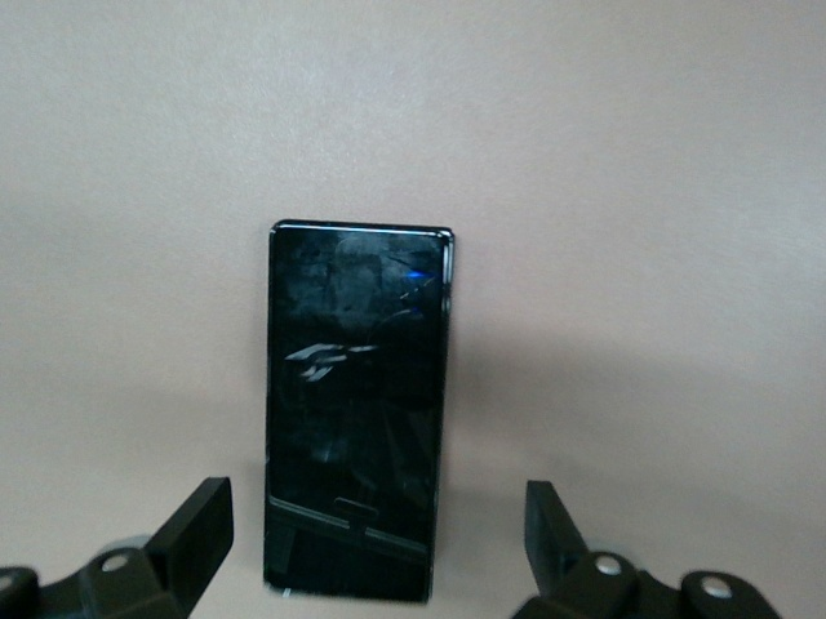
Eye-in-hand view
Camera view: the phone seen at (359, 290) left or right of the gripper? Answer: left
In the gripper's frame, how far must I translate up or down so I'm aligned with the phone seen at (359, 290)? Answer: up 0.064 metres
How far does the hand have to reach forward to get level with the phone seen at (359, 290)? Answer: 0.032 metres
